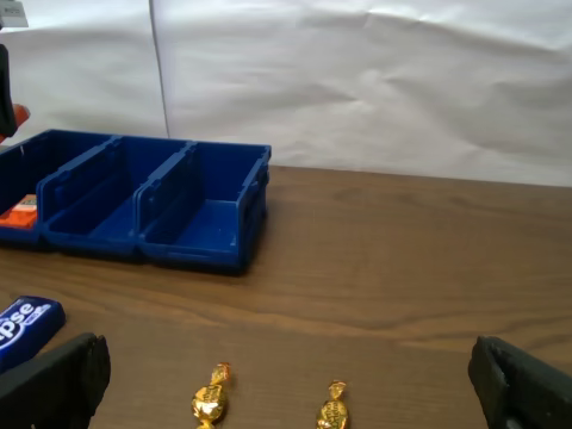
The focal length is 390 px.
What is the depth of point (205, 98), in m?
0.578
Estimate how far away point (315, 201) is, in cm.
52.5
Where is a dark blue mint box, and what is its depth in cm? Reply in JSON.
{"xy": [13, 337], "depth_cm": 28.0}
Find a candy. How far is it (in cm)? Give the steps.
Pixel: (209, 400)
Edge pixels: (196, 394), (226, 397)
Size in the image = sqrt((226 - 196)^2 + (397 - 394)^2) = 30 px
True size ≈ 2.0 cm
Depth = focal length * true size / size in the image = 390 * 2.0 / 30 = 26.0 cm
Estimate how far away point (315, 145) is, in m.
0.596
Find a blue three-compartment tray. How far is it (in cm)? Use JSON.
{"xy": [159, 198], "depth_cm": 39.0}
